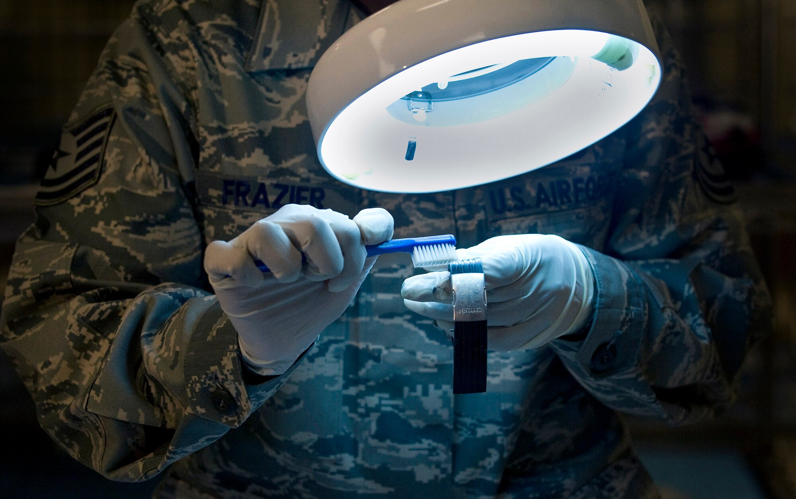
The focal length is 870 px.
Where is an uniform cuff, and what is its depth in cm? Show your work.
Position in the image: (608, 321)
Edges: (595, 377), (622, 264)
Size in pixels = √((622 - 595)² + (377 - 264)²) = 116 px
Real size ≈ 10.8 cm
Distance from the camera = focal length · real size / size in pixels = 870 · 10.8 / 116 = 81.0 cm
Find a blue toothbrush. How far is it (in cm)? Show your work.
Position in the image: (414, 247)
Edges: (254, 261), (454, 249)
Size in pixels = √((454 - 254)² + (261 - 249)²) = 200 px
Real size ≈ 15.7 cm
Distance from the camera = focal length · real size / size in pixels = 870 · 15.7 / 200 = 68.3 cm
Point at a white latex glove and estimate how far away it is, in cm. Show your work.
Position in the image: (516, 290)
Edges: (402, 296), (594, 285)
Size in pixels = √((594 - 402)² + (296 - 285)²) = 192 px
Real size ≈ 16.4 cm
Distance from the camera = focal length · real size / size in pixels = 870 · 16.4 / 192 = 74.3 cm
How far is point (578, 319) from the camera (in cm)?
78.7
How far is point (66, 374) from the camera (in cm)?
80.0
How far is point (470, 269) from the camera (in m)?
0.684
